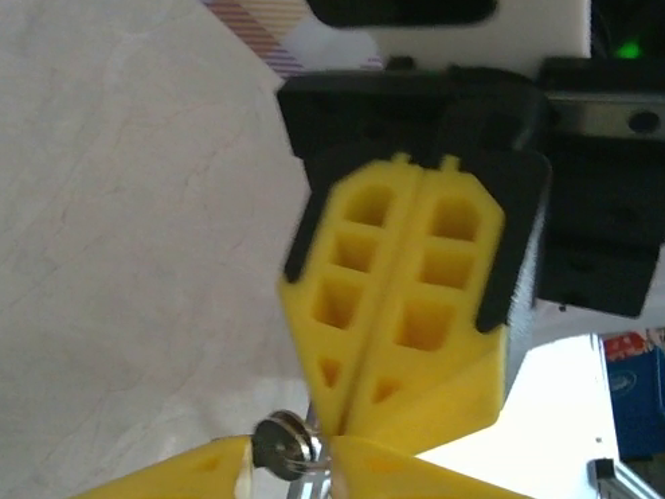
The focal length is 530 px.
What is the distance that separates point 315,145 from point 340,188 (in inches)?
1.35

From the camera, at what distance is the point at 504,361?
0.10 m

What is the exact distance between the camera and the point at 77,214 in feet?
1.18

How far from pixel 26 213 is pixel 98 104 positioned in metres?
0.12

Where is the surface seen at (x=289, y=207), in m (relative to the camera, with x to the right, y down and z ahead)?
(-0.043, -0.041, 0.522)

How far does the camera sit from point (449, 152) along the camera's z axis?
0.12 metres

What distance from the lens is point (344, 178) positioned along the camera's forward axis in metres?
0.13

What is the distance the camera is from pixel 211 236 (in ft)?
1.44

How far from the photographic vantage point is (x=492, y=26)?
0.12 metres

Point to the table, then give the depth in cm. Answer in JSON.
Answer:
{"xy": [67, 210], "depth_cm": 35.5}

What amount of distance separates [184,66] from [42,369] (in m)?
0.31

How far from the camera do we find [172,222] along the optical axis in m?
0.41

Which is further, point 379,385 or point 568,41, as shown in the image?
point 568,41

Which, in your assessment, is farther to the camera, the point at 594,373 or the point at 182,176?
the point at 594,373

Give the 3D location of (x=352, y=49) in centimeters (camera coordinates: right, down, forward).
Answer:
(2.3, -23.7, 63.4)

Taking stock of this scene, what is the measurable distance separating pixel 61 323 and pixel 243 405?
149mm

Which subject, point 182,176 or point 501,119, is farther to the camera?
point 182,176

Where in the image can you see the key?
[285,447]

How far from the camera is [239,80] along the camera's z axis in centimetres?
54.1
